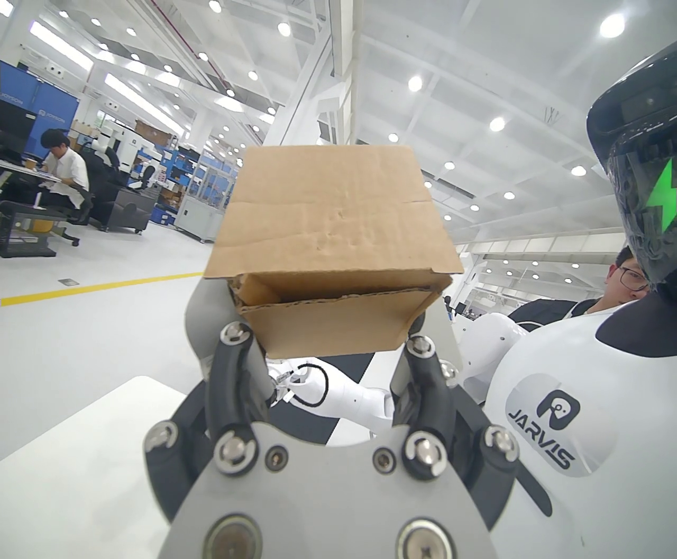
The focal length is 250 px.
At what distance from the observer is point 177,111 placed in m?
6.775

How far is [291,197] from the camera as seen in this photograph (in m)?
0.102

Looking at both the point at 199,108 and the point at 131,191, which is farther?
the point at 199,108

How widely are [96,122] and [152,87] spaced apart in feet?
5.572

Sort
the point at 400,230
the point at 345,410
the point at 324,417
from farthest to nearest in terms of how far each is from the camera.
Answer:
the point at 324,417
the point at 345,410
the point at 400,230

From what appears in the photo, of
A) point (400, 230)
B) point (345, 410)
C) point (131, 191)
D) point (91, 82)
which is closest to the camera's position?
point (400, 230)

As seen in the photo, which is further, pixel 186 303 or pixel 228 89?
pixel 228 89

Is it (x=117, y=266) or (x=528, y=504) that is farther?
(x=117, y=266)

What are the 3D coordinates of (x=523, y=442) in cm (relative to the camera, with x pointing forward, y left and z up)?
(21.2, -17.2, -14.1)

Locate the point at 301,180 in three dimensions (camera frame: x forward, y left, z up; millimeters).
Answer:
(108, 12, 44)

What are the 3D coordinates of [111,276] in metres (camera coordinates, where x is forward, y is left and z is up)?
(2.514, 2.261, 0.067)

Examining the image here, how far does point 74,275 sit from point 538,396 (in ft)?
10.606

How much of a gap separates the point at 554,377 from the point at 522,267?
8.444 meters

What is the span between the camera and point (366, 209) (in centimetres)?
9.8

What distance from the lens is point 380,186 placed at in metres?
0.106

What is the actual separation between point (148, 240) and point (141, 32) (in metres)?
5.088

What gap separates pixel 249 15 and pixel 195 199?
12.017ft

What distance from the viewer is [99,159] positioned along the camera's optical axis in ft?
9.797

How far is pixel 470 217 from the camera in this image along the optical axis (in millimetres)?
7200

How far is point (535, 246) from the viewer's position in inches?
255.98

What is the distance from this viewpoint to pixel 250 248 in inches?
3.46

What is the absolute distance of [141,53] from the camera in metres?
5.787

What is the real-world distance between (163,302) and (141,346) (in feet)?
2.726
